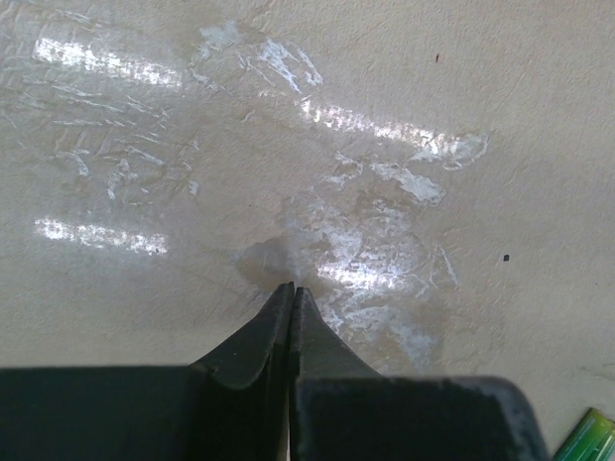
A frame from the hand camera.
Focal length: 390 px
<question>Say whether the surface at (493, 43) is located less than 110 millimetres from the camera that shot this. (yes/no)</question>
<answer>No</answer>
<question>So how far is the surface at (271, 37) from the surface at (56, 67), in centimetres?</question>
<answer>7.5 centimetres</answer>
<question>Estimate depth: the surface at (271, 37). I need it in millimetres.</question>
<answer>140 millimetres</answer>
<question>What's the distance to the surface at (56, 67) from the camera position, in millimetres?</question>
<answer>134 millimetres</answer>
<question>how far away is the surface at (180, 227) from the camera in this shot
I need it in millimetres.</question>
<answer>153 millimetres</answer>
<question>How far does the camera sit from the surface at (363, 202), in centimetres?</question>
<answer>15.9 centimetres</answer>
